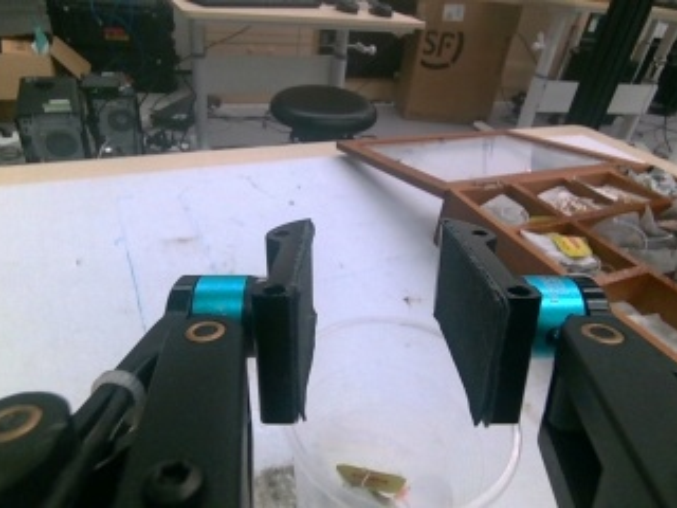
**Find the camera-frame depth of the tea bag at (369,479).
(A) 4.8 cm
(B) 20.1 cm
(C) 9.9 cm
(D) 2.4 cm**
B

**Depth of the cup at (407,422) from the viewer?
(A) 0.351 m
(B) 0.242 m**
B

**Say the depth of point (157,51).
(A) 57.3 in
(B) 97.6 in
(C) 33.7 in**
B

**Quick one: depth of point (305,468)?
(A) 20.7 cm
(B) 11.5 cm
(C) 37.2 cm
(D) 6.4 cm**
A

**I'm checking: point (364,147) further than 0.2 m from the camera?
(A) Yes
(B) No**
A

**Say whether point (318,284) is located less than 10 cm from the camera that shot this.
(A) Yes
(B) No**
B

